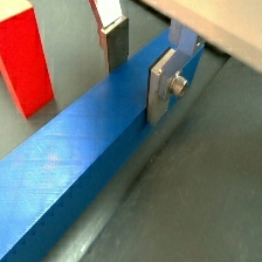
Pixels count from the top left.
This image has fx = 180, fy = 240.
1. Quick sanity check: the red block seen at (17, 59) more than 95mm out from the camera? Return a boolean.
True
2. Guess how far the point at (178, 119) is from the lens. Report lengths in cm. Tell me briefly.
Measured from the camera, the point at (178, 119) is 17.9cm away.
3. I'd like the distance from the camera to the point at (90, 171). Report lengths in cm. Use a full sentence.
The point at (90, 171) has a depth from the camera of 10.5cm.
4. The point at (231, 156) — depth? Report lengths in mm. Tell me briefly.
The depth of the point at (231, 156) is 105mm.
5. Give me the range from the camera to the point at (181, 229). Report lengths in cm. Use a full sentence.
The z-distance from the camera to the point at (181, 229) is 8.6cm.
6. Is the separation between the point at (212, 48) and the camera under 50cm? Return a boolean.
True
